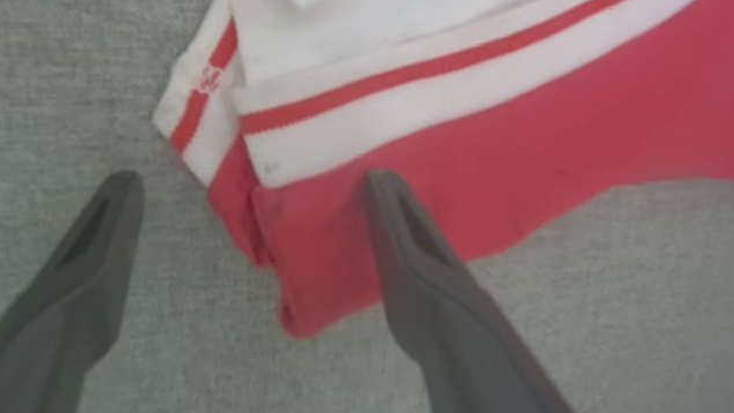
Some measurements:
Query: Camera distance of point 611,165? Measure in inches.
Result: Looks like 6.2 inches.
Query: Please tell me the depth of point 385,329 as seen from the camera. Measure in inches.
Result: Close to 5.7 inches.
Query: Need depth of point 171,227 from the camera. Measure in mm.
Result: Around 111 millimeters.
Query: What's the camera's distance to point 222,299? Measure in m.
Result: 0.121 meters.
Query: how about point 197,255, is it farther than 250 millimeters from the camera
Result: Nope.
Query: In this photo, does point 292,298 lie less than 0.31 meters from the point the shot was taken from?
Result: Yep.
